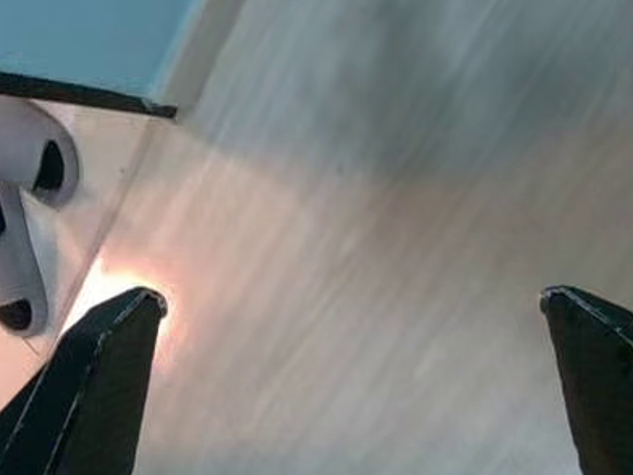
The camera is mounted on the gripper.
the surface at (234, 375) camera range (m):
0.761
farthest of the surface at (586, 330) and the surface at (244, 37):
surface at (244, 37)
the surface at (385, 94) camera range (m):
0.658
the surface at (207, 147) z-depth (m):
0.761
3D dist the surface at (207, 147) to the surface at (452, 272) (m):
0.318
